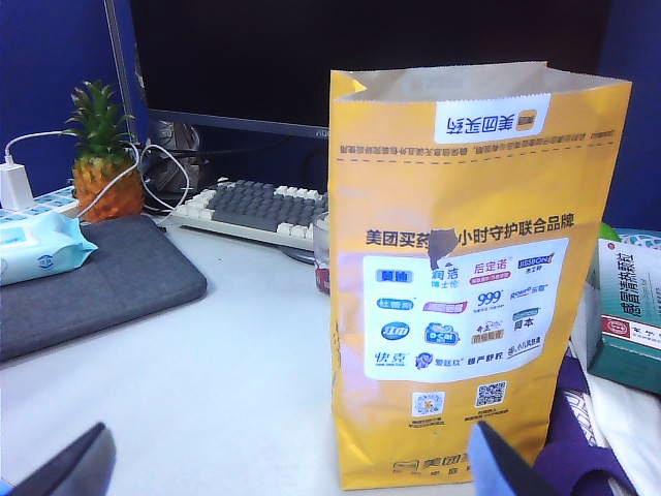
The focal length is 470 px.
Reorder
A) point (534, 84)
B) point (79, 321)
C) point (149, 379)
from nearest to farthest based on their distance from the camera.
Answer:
point (534, 84) → point (149, 379) → point (79, 321)

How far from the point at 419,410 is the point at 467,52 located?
0.396 m

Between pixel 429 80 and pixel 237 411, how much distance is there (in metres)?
0.313

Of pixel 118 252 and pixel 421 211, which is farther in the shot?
pixel 118 252

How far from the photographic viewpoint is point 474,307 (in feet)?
0.866

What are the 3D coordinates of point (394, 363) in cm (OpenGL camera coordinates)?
(3.5, -7.0, -28.4)

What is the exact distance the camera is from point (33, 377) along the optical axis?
0.454 meters

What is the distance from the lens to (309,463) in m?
0.366

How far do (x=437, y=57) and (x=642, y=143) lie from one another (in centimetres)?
29.3

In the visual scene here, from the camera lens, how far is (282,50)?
60.5cm

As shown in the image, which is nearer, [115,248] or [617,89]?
[617,89]

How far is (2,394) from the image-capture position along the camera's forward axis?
0.434 m

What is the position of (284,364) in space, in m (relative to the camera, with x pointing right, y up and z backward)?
(-0.052, -0.118, -0.471)

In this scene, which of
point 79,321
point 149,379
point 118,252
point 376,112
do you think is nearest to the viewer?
point 376,112

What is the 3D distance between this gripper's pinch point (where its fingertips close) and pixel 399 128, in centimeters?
15.6

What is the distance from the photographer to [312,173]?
839 mm

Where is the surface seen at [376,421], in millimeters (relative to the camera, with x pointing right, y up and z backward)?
(26, -113, -304)

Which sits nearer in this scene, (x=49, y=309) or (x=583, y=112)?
(x=583, y=112)

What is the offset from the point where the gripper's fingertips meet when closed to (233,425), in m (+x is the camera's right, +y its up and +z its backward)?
(-0.078, -0.115, -0.305)

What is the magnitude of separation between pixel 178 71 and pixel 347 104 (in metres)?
0.563

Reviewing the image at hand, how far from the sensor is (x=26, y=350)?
1.560ft

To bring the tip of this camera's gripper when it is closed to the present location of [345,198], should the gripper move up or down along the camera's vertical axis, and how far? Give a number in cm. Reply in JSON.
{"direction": "up", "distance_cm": 6.1}

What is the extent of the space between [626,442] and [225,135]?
0.736 meters

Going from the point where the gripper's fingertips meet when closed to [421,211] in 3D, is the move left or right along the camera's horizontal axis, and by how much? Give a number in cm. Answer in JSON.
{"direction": "right", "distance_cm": 5.2}

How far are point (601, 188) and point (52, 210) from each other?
0.801 meters

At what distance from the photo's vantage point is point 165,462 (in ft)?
1.207

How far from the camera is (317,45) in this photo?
58.3cm
